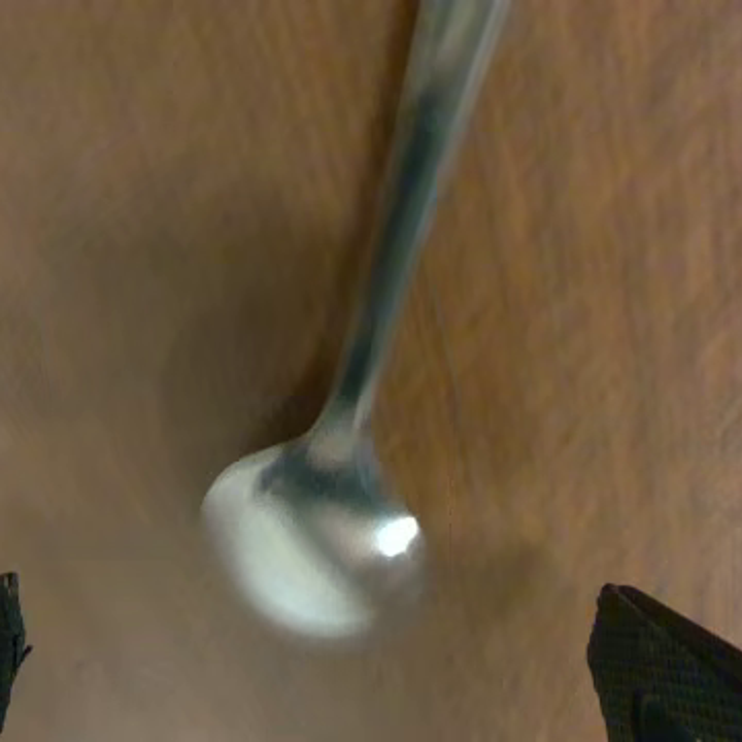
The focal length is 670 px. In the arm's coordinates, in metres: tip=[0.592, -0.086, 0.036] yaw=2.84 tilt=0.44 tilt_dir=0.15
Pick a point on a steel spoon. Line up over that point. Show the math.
Steel spoon: pixel (312, 528)
Going straight down, the gripper lands at: (364, 479)
Offset right in the image ~ -0.008 m
Offset up in the image ~ -0.014 m
Image right, in the arm's axes = (cos(yaw), sin(yaw)) = (cos(2.84), sin(2.84)) = (-0.955, 0.297)
Image up, in the arm's axes = (-sin(yaw), cos(yaw)) = (-0.297, -0.955)
Move = offset right * image right + offset up * image up = -0.008 * (-0.955, 0.297) + (-0.014) * (-0.297, -0.955) = (0.012, 0.011) m
Target = tip + move = (0.592, -0.086) + (0.012, 0.011) = (0.604, -0.075) m
Distance to move = sqrt(0.012**2 + 0.011**2) = 0.016 m
Already lined up (within 0.02 m)? 0.016 < 0.02, so yes
